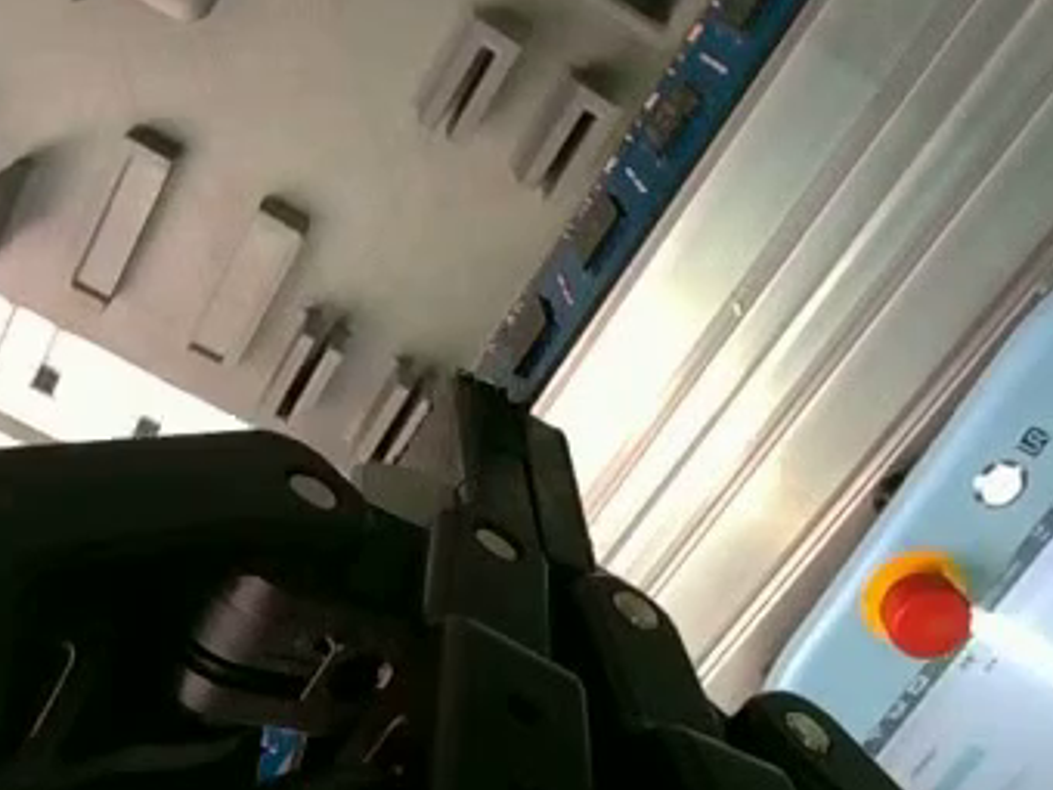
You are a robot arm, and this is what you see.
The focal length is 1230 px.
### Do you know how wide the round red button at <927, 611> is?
Approx. 0.031 metres.

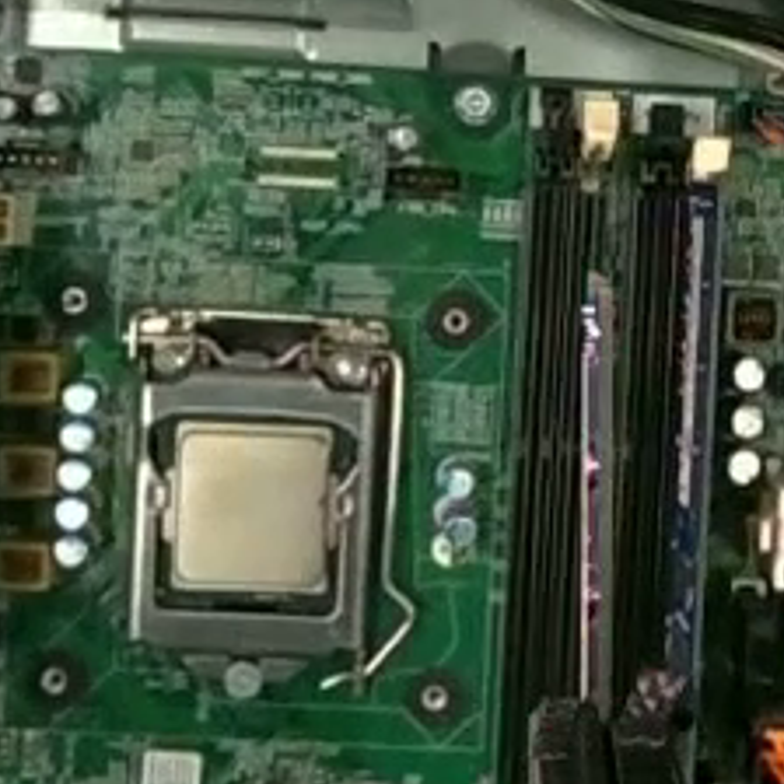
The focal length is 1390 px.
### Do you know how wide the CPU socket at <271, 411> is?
Approx. 0.049 metres.

